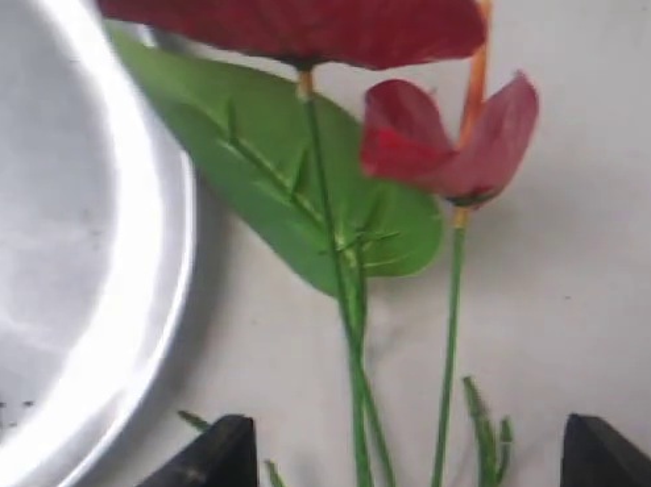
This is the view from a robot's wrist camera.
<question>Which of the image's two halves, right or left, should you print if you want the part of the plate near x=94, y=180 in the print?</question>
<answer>left</answer>
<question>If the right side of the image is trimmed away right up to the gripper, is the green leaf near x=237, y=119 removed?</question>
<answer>no</answer>
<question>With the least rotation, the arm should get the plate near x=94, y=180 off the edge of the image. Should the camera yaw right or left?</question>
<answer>right</answer>
